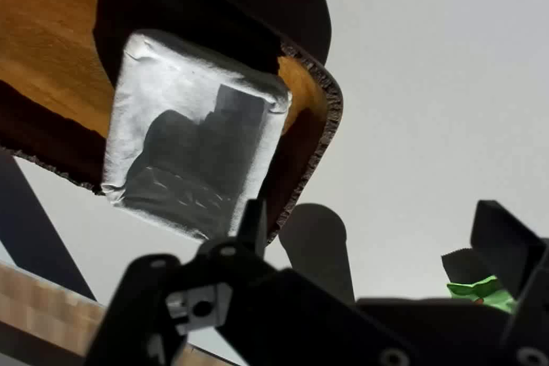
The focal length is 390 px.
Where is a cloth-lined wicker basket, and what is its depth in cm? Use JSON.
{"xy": [195, 136], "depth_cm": 42.9}
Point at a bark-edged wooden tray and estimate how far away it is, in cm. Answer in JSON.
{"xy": [34, 55], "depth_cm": 43.4}
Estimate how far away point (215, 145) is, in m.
0.43
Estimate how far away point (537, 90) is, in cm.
38.6
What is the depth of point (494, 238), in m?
0.14
